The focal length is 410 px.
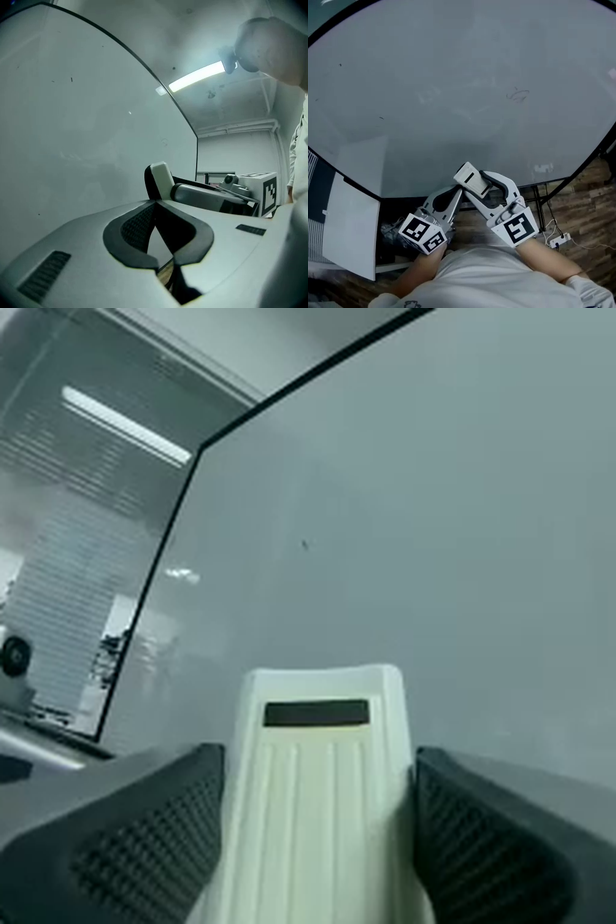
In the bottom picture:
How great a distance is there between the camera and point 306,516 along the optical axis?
1.222ft

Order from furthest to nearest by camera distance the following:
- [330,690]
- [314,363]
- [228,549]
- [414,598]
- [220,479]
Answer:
[314,363], [220,479], [228,549], [414,598], [330,690]

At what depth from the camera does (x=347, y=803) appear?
3.98 inches

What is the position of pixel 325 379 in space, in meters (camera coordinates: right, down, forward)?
(0.020, -0.290, 0.450)

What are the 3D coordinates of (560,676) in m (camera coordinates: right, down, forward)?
(0.115, 0.030, 0.169)

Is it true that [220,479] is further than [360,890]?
Yes

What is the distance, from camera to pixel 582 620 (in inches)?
6.61

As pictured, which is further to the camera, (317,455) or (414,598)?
(317,455)

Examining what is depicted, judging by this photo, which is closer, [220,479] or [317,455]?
[317,455]

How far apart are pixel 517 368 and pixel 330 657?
246 millimetres

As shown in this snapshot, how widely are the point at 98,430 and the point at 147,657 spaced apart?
1.06m

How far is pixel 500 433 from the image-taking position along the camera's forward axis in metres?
0.23

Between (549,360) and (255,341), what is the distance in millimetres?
1715

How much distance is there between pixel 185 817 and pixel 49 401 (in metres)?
1.50

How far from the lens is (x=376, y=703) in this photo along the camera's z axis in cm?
11.2

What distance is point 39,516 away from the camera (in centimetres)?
112.9

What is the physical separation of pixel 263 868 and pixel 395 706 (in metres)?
0.05

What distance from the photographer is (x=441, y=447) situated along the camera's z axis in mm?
269

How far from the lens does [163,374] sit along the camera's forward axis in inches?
51.82

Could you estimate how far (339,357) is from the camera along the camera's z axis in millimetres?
443

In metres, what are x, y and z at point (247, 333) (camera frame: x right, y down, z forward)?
(-0.280, -1.214, 1.509)

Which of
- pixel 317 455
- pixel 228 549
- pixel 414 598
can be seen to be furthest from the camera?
pixel 228 549

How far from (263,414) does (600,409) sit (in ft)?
1.59
